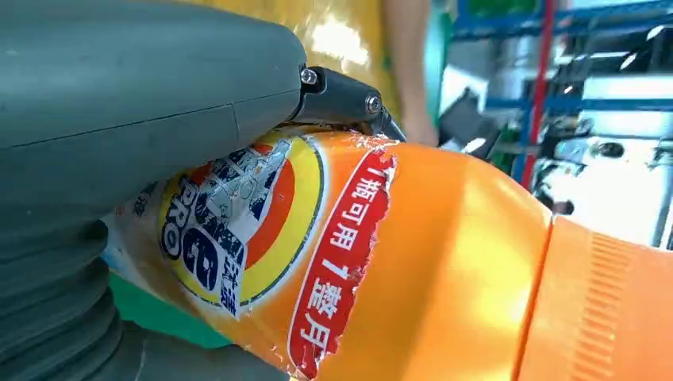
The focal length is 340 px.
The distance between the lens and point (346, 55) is 20.0 inches.
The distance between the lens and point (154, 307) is 11.8 inches.
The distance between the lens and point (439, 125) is 34.2 inches.
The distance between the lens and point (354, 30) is 20.4 inches.
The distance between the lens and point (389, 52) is 24.1 inches.
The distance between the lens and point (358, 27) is 20.7 inches.
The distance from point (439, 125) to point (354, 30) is 16.7 inches.
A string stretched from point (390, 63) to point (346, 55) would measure 5.6 inches.
